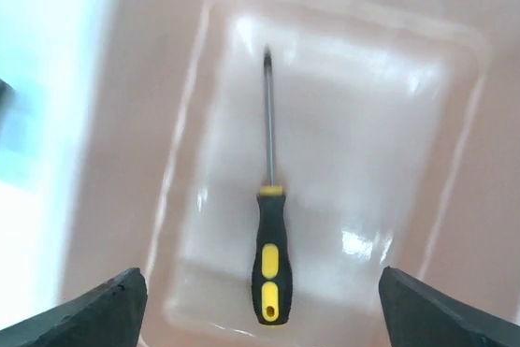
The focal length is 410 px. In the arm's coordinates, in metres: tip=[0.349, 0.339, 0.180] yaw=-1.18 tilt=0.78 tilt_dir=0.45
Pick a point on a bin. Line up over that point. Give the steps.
Bin: pixel (136, 168)
Spot straight below the gripper: (279, 231)
Gap right in the picture ≈ -0.115 m
Gap up in the picture ≈ 0.049 m
Picture right, in the arm's axes = (cos(yaw), sin(yaw)) = (cos(-1.18), sin(-1.18)) = (0.381, -0.925)
Picture up, in the arm's axes = (-sin(yaw), cos(yaw)) = (0.925, 0.381)
Move = gap right * picture right + gap up * picture up = -0.115 * (0.381, -0.925) + 0.049 * (0.925, 0.381) = (0.002, 0.125) m
Target = tip + move = (0.349, 0.339) + (0.002, 0.125) = (0.351, 0.464) m
Distance to move = sqrt(0.002^2 + 0.125^2) = 0.125 m
Lined up already (within 0.02 m)? 0.125 >= 0.02, so no
